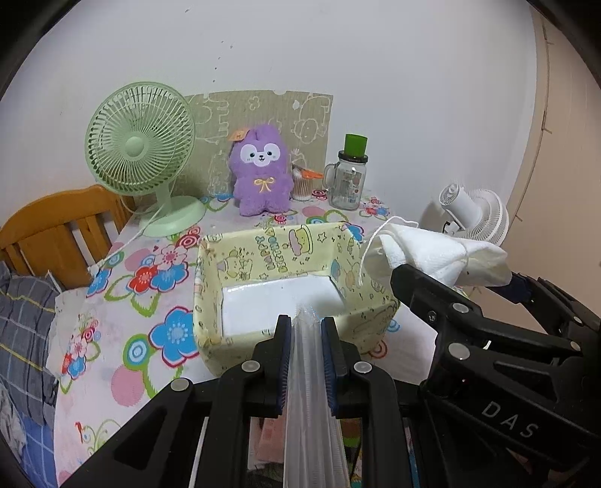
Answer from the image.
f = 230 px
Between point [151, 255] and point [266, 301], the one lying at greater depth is point [151, 255].
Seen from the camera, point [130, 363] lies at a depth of 219 millimetres.
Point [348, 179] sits 518 millimetres from the camera.
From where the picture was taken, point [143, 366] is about 222 millimetres away.
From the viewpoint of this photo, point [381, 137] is 594 millimetres away.
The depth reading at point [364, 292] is 269 millimetres.
